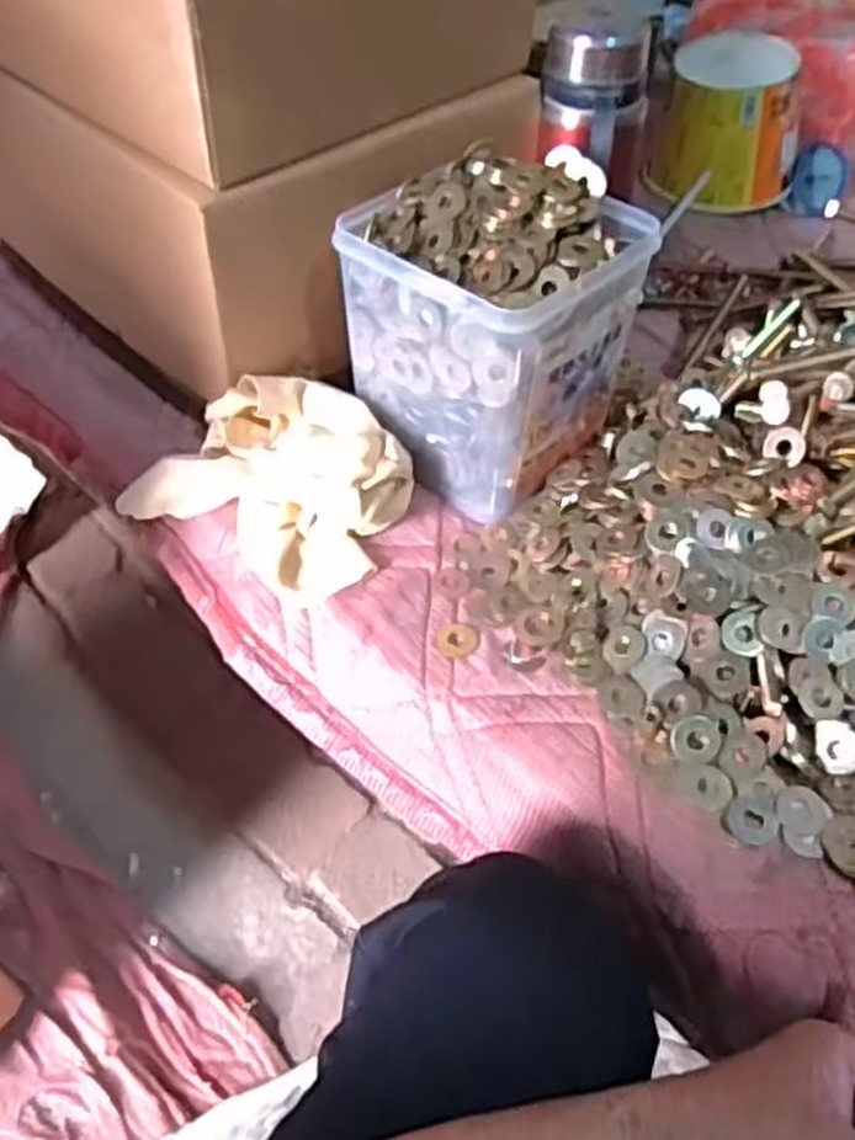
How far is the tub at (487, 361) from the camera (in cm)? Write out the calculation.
Opposite edges: (652, 215), (466, 517)
Physical size ≈ 22.7 cm
Size in the image = √((652 - 466)² + (517 - 215)²) = 355 px
Focal length ≈ 910 px
Depth = focal length × physical size / size in the image = 910 × 22.7 / 355 = 58.2 cm
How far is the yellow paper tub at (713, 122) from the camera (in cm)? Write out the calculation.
Opposite edges: (727, 31), (727, 214)
Physical size ≈ 16.7 cm
Size in the image = 214 - 31 = 183 px
Depth = focal length × physical size / size in the image = 910 × 16.7 / 183 = 83.0 cm
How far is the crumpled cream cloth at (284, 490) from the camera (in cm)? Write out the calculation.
Opposite edges: (162, 458), (374, 570)
Physical size ≈ 15.5 cm
Size in the image = √((374 - 162)² + (570 - 458)²) = 240 px
Depth = focal length × physical size / size in the image = 910 × 15.5 / 240 = 58.8 cm
